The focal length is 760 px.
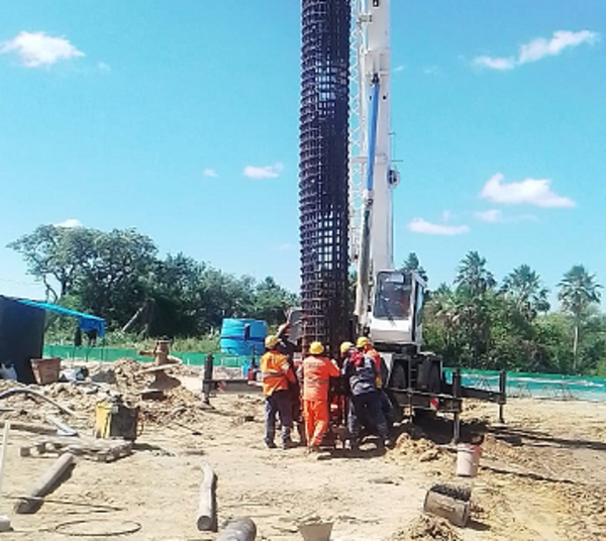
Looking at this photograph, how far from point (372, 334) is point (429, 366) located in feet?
3.91

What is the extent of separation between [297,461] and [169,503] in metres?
3.31

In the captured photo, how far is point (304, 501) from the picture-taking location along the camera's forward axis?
750 centimetres

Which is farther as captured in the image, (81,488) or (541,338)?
(541,338)

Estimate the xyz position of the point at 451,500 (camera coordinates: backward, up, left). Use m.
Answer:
(-6.91, -2.10, -1.36)

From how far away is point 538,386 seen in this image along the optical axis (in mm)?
30188

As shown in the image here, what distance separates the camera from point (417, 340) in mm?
14250

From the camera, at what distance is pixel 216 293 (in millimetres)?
74062

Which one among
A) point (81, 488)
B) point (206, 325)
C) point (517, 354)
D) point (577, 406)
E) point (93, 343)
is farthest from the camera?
point (206, 325)

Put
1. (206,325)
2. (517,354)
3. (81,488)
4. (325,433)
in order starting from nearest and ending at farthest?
1. (81,488)
2. (325,433)
3. (517,354)
4. (206,325)

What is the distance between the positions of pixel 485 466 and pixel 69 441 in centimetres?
568

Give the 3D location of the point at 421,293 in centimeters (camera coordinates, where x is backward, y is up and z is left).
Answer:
(-1449, -43, -227)

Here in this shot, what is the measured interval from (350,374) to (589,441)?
697cm

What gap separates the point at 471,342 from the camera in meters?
58.6

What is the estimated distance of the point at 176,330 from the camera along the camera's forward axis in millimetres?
66312

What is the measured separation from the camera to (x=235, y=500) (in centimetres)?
743

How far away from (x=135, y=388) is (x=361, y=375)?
35.2 ft

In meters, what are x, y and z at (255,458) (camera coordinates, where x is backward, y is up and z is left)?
(-10.38, -2.58, 0.66)

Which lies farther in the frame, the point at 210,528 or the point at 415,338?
the point at 415,338

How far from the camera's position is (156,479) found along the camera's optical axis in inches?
326

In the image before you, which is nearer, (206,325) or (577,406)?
(577,406)

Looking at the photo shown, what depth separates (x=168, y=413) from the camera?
47.2 ft

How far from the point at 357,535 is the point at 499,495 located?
2920 mm
